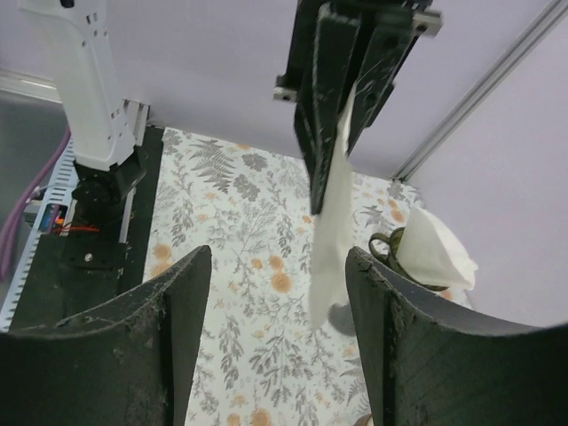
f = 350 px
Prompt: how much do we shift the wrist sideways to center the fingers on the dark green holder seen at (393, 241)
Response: Looks like 16.7 centimeters to the right.

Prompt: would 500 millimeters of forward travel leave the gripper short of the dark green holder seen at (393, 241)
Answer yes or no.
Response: no

